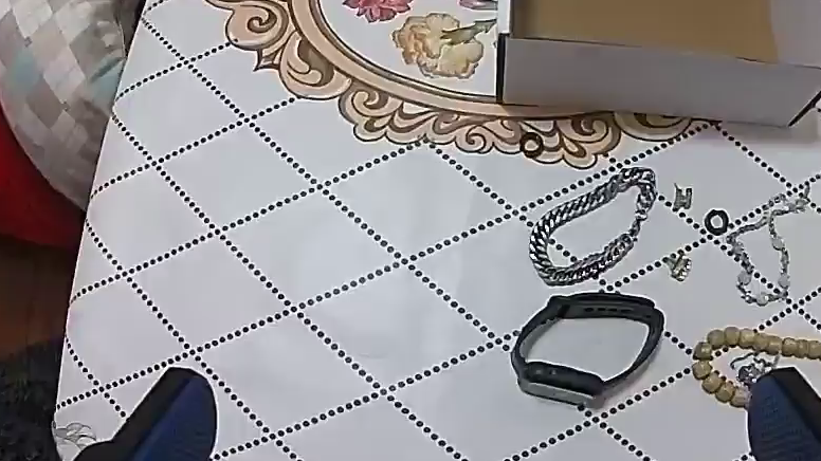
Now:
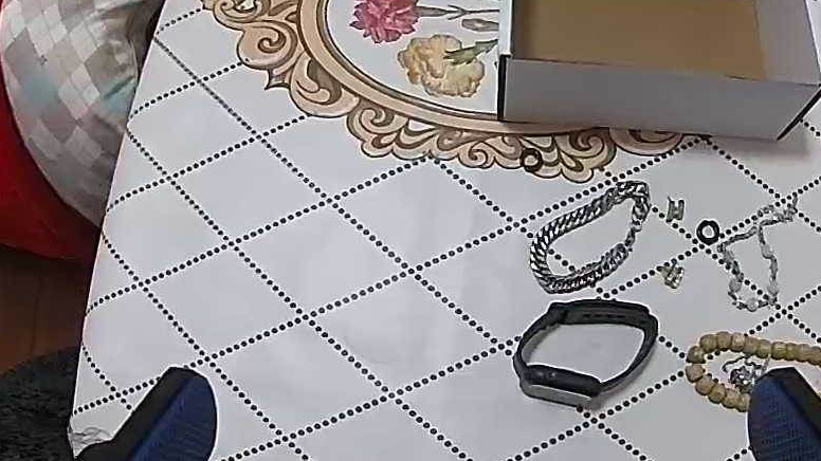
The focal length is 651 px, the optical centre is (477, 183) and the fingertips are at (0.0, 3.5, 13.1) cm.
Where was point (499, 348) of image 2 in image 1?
[496, 343]
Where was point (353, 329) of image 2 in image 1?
[344, 322]
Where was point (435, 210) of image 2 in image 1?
[430, 197]
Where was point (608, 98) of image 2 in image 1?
[613, 80]
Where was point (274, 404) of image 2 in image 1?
[262, 400]
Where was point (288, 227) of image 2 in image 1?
[276, 215]
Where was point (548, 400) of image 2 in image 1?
[547, 398]
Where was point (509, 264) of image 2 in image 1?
[507, 255]
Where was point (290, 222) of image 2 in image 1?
[279, 209]
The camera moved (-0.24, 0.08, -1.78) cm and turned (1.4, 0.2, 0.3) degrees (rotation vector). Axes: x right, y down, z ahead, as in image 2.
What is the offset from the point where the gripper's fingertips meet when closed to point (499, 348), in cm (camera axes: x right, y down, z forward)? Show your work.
In image 1: (496, 343)
Lens distortion: too large to triangulate
Depth ≈ 33.6 cm
Right of the camera ≈ 1.1 cm
Down from the camera ≈ 8.7 cm
From the fingertips = (right, down, depth) - fingertips = (1.1, 8.7, 33.6) - (0.0, 3.5, 13.1) = (1.1, 5.2, 20.5) cm
Between the fingers? no
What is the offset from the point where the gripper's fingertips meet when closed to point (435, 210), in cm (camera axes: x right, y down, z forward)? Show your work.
In image 1: (430, 197)
Lens distortion: small
Corrected for the turn = (430, 197) rotated by (-1.4, -0.2, -0.3) degrees = (428, 213)
Shift in x = 428 - 435 = -7 px, too small to triangulate
Depth ≈ 36.4 cm
Right of the camera = (x - centre x) × depth / focal length = (435 - 477) × 36.4 / 651 = -2.3 cm
Down from the camera = (y - centre y) × depth / focal length = (210 - 183) × 36.4 / 651 = 1.5 cm
From the fingertips = (right, down, depth) - fingertips = (-2.3, 1.5, 36.4) - (0.0, 3.5, 13.1) = (-2.3, -2.0, 23.3) cm
Between the fingers? no
